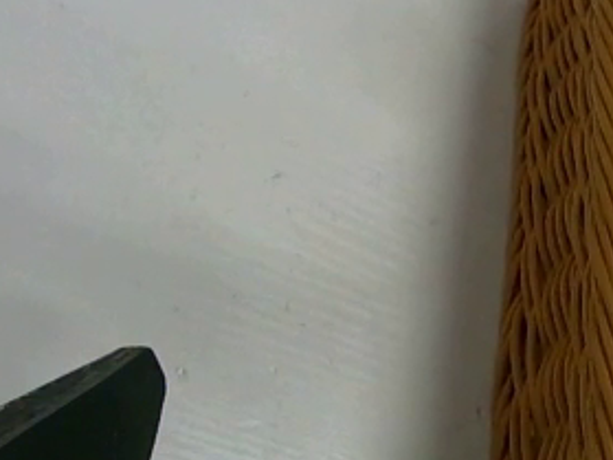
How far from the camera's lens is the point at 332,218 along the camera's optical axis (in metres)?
0.261

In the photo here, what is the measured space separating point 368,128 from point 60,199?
0.331 ft

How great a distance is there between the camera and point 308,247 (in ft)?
0.829

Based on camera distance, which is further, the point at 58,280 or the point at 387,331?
the point at 387,331

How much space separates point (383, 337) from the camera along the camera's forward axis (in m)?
0.249

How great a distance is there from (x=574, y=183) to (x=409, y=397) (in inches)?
3.14

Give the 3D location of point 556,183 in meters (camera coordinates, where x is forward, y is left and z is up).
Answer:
(0.261, -0.078, 0.015)

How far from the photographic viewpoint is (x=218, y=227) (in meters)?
0.244

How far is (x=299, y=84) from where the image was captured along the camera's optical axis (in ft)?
0.916

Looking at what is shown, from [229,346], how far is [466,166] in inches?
4.40

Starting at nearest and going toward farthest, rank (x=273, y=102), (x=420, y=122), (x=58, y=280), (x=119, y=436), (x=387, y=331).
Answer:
(x=119, y=436) → (x=58, y=280) → (x=387, y=331) → (x=273, y=102) → (x=420, y=122)

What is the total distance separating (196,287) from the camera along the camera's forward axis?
0.233 m

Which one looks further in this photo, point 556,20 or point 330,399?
point 556,20

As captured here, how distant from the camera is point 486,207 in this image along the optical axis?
288mm

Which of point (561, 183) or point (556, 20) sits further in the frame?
point (556, 20)

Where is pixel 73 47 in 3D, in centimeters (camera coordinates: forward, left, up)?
(25.2, 6.4, 5.0)

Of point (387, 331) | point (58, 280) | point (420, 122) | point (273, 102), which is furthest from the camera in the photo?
point (420, 122)

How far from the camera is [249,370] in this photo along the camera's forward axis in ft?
0.749

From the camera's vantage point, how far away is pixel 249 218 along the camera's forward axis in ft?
0.817

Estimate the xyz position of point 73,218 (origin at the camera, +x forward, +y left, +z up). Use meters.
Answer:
(0.229, 0.058, 0.003)

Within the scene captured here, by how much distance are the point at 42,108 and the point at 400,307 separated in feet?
0.369

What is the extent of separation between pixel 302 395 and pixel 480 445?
5.7 cm

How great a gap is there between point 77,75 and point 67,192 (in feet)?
0.120
